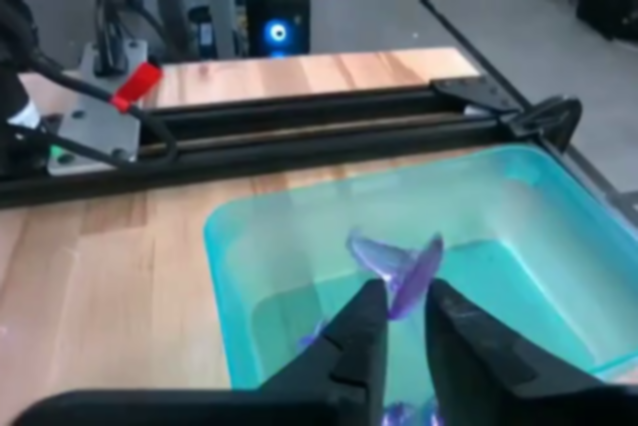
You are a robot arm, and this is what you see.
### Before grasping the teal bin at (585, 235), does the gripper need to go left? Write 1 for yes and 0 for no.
0

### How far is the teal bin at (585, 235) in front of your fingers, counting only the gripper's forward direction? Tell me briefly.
0.109 m.

